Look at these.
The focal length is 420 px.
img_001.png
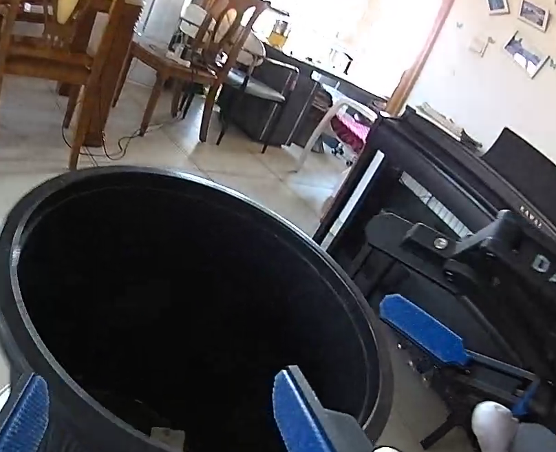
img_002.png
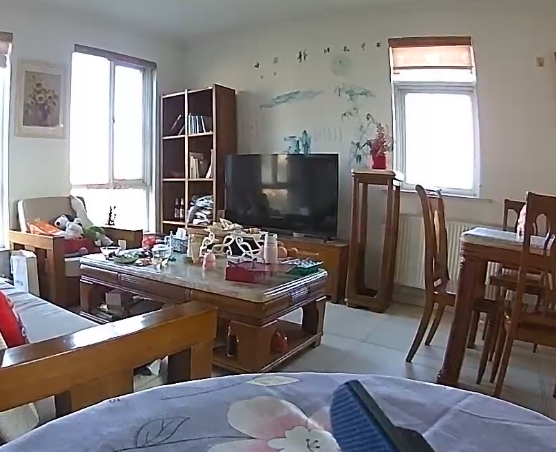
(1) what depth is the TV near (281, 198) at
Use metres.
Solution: Approximately 3.879 metres.
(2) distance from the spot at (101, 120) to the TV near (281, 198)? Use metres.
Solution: Approximately 1.885 metres.
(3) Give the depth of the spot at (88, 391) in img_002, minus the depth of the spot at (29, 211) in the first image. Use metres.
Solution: 0.625 metres.
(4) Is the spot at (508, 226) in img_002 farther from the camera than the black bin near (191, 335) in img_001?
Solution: Yes.
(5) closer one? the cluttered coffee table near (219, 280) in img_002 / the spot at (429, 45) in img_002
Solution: The cluttered coffee table near (219, 280) in img_002.
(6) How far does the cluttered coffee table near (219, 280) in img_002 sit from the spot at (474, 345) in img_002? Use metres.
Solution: Approximately 1.691 metres.
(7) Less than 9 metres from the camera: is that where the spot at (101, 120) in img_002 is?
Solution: Yes.
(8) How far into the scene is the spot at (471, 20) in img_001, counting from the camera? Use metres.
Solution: Approximately 1.651 metres.
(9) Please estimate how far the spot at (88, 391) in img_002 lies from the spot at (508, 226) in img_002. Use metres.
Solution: Approximately 3.172 metres.
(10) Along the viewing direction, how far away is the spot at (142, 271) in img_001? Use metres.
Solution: Approximately 0.333 metres.
